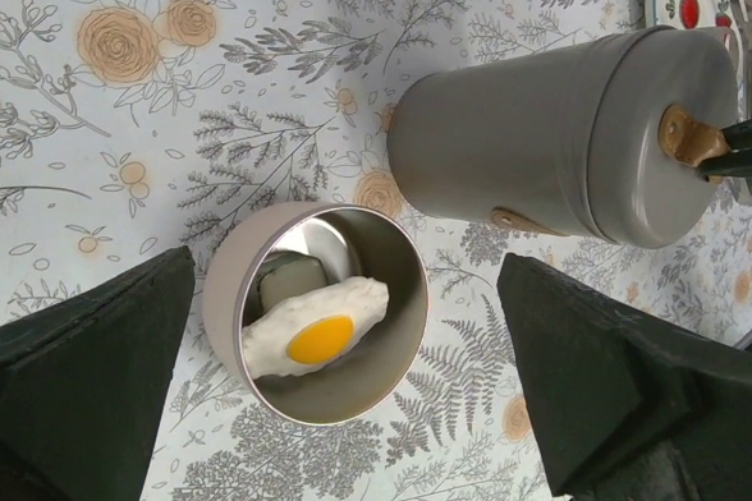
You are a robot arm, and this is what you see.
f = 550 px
Is the shallow round tier at column 227, row 297 within 0.2 meters of the gripper's fingertips by straight-line distance? Yes or no?
yes

Quick one: left or right to back the gripper off from the fried egg at column 316, row 329?
right

